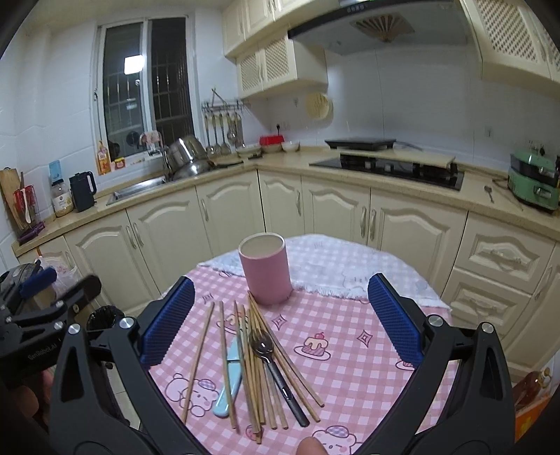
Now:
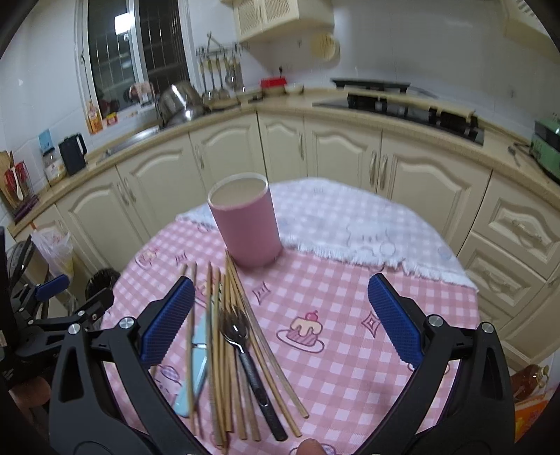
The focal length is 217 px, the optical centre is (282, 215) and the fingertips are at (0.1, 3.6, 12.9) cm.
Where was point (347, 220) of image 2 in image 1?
[342, 267]
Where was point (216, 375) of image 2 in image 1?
[249, 381]
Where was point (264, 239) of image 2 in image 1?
[280, 282]
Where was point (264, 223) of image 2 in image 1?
[280, 270]
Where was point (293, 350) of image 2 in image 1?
[308, 360]
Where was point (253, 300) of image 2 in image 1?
[273, 327]
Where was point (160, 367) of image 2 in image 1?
[197, 380]
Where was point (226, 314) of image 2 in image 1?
[254, 336]
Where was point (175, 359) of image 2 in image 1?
[211, 373]
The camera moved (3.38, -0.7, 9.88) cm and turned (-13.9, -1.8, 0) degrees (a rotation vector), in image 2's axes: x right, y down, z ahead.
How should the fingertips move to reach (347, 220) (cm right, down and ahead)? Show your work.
Same point in image 1: (342, 267)
Lens distortion: small
Corrected for the turn = (342, 267) rotated by (13.9, 1.8, 0) degrees = (348, 214)
Parallax in y = 214 - 220 = -6 px, too small to triangulate
Depth by eye ~ 36.1 cm
Right of the camera ~ 11.2 cm
Down from the camera ~ 0.8 cm
From the fingertips = (right, down, depth) - fingertips = (11.2, 0.8, 36.1) - (0.1, 3.6, 12.9) = (11.1, -2.8, 23.2) cm
Between the fingers? no
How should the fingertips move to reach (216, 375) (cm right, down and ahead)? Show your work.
Same point in image 1: (249, 381)
Lens distortion: significant, but it mostly cancels in the depth
Corrected for the turn = (249, 381) rotated by (13.9, 1.8, 0) degrees = (260, 309)
Parallax in y = 309 - 375 = -66 px
Pixels from centre = 309 - 215 = 94 px
Depth = (focal length * move down - pixels from centre * move ahead) / parallax = (217 * (-0.7) - 94 * 9.88) / (-66) = (-151.9 - 928.72) / (-66) = -1080.62 / (-66) = 16.4 cm
Right of the camera ~ -6.5 cm
Down from the camera ~ 15.8 cm
From the fingertips = (right, down, depth) - fingertips = (-6.5, 15.8, 16.4) - (0.1, 3.6, 12.9) = (-6.6, 12.2, 3.5) cm
Between the fingers? no
